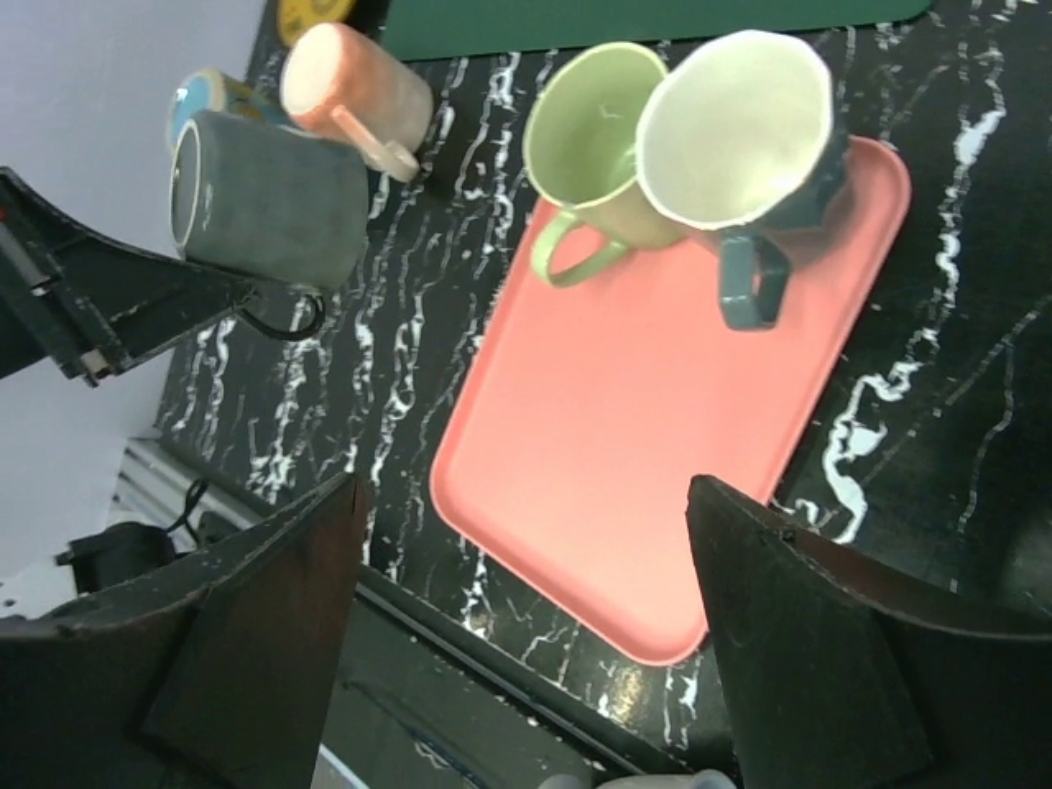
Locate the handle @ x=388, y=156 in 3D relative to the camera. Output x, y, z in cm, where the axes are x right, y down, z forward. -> (-11.5, -19.5, 51.1)
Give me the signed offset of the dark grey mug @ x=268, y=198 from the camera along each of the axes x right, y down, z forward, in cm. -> (-13.8, -10.7, 33.5)
